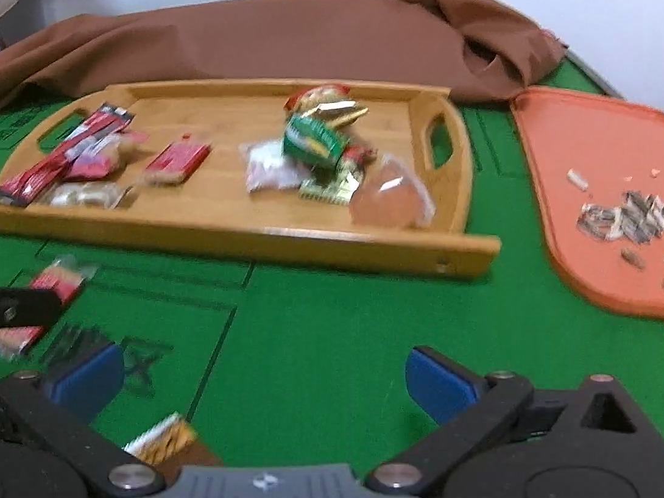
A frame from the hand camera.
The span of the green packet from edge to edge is 0.04 meters.
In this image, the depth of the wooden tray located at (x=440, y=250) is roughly 0.23 meters.
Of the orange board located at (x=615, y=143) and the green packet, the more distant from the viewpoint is the orange board.
